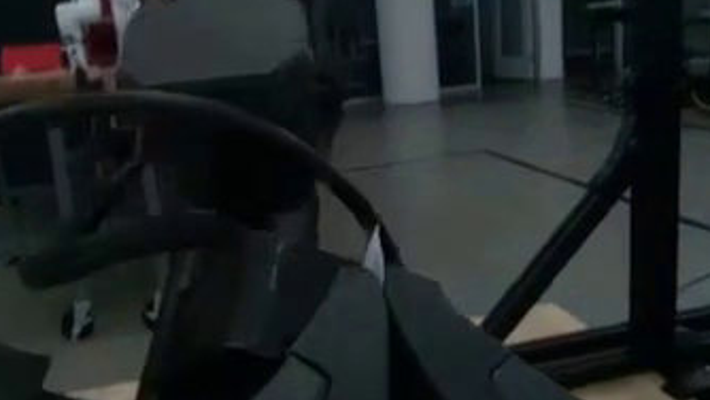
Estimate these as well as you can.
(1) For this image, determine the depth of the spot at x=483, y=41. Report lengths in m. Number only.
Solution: 5.675
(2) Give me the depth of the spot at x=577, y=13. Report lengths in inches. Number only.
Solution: 222.3
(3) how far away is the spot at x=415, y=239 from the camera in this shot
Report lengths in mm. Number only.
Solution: 3208
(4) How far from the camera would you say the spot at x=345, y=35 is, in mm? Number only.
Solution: 5198
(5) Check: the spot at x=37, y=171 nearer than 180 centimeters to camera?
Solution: Nope.
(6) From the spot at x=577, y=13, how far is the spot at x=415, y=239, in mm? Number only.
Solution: 3343
